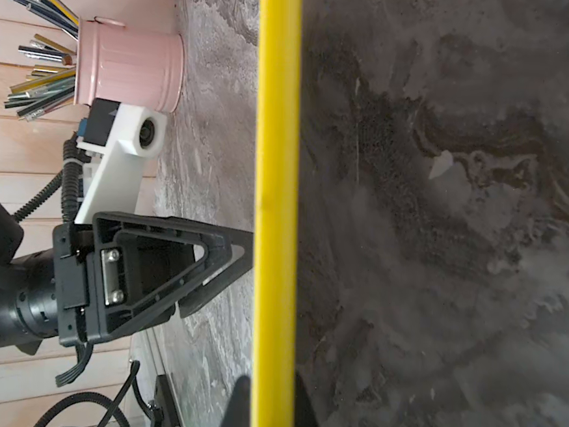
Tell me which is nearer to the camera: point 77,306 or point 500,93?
point 500,93

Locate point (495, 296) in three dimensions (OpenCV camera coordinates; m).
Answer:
(0.068, 0.024, 0.149)

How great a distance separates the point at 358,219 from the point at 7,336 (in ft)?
0.750

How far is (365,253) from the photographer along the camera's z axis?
0.687 feet

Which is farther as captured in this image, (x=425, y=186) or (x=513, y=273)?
(x=425, y=186)

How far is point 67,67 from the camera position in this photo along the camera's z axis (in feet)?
1.577

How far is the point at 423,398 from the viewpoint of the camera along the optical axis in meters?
0.181

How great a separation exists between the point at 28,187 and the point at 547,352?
0.638m

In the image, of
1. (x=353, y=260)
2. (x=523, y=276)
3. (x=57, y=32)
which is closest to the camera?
(x=523, y=276)

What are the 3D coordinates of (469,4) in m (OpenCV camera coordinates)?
(0.066, -0.070, 0.149)

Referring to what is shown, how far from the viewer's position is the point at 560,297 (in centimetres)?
13.1

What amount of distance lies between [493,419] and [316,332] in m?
0.108

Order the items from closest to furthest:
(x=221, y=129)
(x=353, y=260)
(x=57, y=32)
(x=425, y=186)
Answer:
1. (x=425, y=186)
2. (x=353, y=260)
3. (x=221, y=129)
4. (x=57, y=32)

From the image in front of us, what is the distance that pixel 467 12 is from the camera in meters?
0.150

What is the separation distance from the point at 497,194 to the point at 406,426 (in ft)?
0.320

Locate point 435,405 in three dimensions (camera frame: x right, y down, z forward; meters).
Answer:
(0.056, 0.065, 0.175)

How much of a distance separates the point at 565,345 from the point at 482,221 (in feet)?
0.130

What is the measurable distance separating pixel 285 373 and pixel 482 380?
114mm

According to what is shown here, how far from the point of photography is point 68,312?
0.229 meters

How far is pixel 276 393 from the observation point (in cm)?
6.7

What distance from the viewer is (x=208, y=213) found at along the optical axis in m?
0.412

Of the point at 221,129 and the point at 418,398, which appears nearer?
the point at 418,398

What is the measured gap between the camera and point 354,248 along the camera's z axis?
0.711 feet
